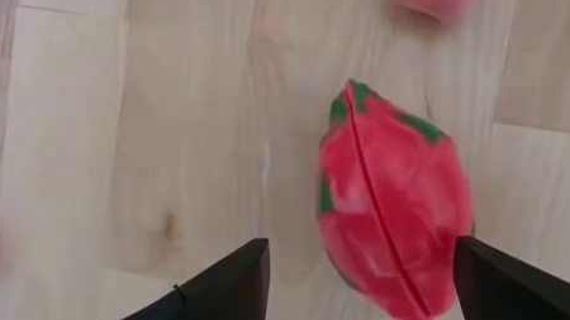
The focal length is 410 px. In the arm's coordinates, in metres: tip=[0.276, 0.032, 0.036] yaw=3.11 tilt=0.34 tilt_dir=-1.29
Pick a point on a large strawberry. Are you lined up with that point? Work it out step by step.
Large strawberry: at (393, 196)
Where the gripper would land: (361, 251)
Gap right in the picture ≈ 0.008 m
Gap up in the picture ≈ 0.015 m
Picture right, in the arm's axes = (cos(yaw), sin(yaw)) = (cos(3.11), sin(3.11)) = (-1.000, 0.032)
Picture up, in the arm's axes = (-sin(yaw), cos(yaw)) = (-0.032, -1.000)
Move = gap right · picture right + gap up · picture up = 0.008 · (-1.000, 0.032) + 0.015 · (-0.032, -1.000) = (-0.008, -0.015) m
Goal = tip + move = (0.276, 0.032) + (-0.008, -0.015) = (0.268, 0.017) m
Distance to move = √((-0.008)² + (-0.015)²) = 0.017 m
Lined up (within 0.02 m)? 0.017 < 0.02, so yes
